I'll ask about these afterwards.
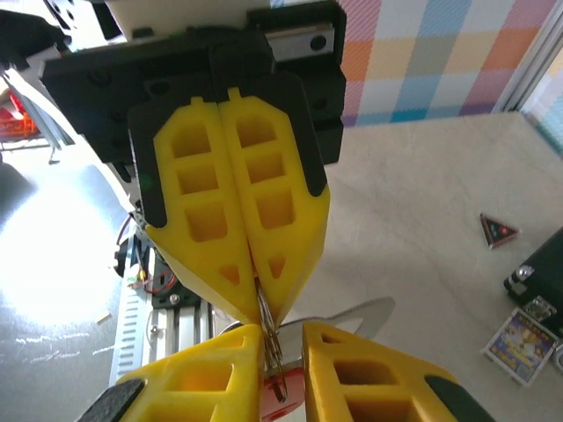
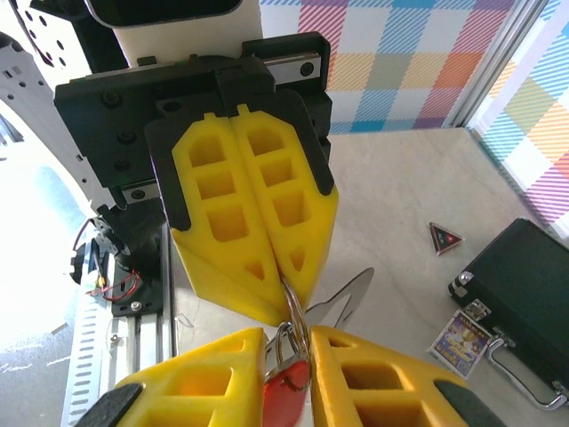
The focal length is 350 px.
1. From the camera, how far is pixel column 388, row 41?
About 70 cm.
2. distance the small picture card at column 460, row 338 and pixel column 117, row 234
About 50 cm.
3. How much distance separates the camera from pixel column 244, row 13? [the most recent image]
About 12 cm.
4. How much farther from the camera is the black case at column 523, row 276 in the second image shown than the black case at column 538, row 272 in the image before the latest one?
7 cm.
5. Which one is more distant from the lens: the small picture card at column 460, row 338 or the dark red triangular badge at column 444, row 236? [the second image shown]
The dark red triangular badge.
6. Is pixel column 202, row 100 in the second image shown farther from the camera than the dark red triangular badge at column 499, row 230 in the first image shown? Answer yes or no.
No.
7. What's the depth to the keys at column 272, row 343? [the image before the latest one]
About 9 cm.
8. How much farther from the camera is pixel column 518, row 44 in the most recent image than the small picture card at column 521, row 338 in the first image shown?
27 cm.
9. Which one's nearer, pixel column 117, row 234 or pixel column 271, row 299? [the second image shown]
Pixel column 271, row 299.
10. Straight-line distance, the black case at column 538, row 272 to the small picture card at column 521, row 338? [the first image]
About 9 cm.
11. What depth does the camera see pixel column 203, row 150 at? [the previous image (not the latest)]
About 10 cm.
